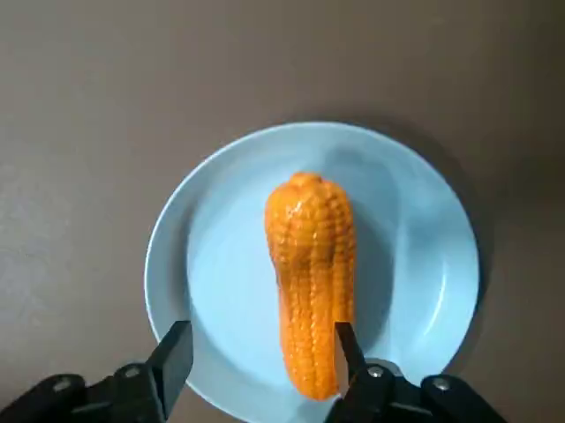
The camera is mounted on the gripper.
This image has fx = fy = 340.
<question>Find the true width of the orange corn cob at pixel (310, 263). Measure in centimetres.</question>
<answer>Around 3.7 centimetres across.</answer>
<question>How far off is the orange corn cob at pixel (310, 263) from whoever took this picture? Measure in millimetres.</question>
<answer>I'd say 158 millimetres.</answer>
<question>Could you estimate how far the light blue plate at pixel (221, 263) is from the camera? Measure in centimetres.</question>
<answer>I'd say 20.3 centimetres.</answer>
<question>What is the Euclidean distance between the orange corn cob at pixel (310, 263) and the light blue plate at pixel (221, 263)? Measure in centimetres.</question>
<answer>I'd say 6.7 centimetres.</answer>
